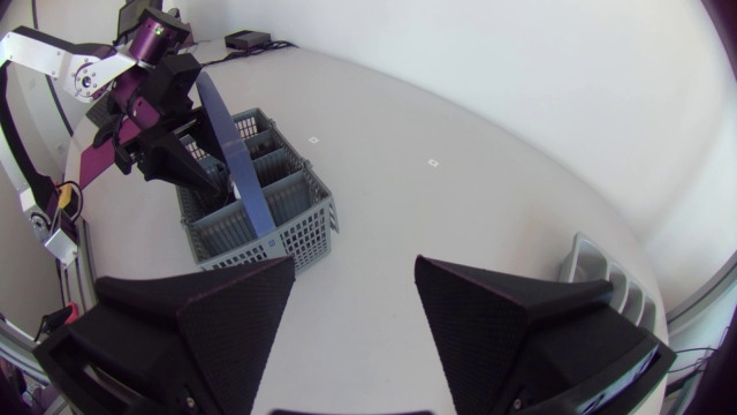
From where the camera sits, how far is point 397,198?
0.415 meters

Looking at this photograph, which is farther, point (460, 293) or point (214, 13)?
point (214, 13)

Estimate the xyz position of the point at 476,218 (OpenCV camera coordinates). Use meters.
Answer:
(0.192, 0.039, 0.396)

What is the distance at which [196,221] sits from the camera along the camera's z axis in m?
0.239

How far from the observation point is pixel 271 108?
0.583 metres

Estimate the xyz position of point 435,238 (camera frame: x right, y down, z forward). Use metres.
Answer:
(0.114, 0.064, 0.369)

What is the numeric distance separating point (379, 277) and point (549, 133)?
54.9 centimetres

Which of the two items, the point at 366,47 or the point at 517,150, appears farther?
the point at 366,47

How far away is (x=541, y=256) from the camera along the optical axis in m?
0.347

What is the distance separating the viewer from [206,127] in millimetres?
256

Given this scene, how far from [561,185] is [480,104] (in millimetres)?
294

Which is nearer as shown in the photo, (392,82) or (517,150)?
(517,150)

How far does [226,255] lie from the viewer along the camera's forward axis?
21.1cm

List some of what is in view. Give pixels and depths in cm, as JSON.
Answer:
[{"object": "basket", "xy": [259, 208], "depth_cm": 20.2}]

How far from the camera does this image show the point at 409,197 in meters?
0.418

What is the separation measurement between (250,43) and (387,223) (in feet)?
3.099

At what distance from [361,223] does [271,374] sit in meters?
0.242

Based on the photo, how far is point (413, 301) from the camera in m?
0.305
